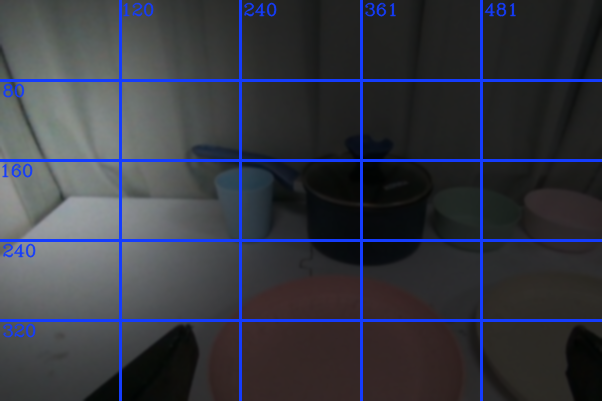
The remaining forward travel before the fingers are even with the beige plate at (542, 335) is two hundred sixty-nine millimetres.
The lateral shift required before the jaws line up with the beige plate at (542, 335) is two hundred seven millimetres to the right.
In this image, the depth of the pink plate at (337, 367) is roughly four hundred thirty millimetres.
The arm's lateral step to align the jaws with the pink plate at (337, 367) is two millimetres to the left.
